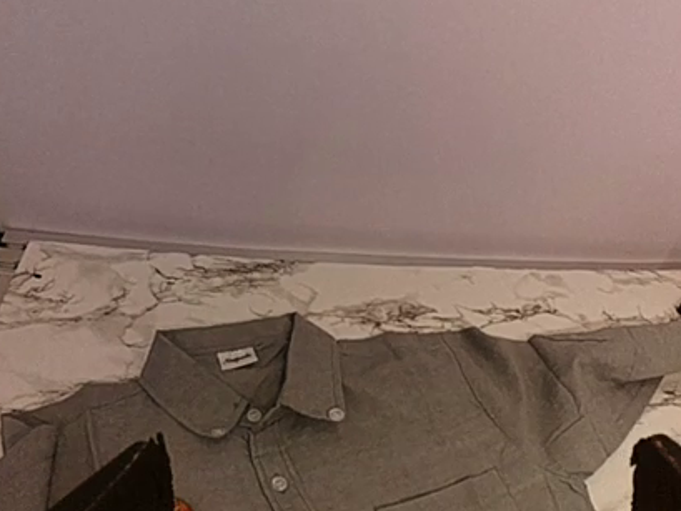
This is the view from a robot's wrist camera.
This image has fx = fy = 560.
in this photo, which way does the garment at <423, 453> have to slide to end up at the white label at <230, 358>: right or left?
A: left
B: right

A

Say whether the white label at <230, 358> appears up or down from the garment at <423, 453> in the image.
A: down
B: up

B

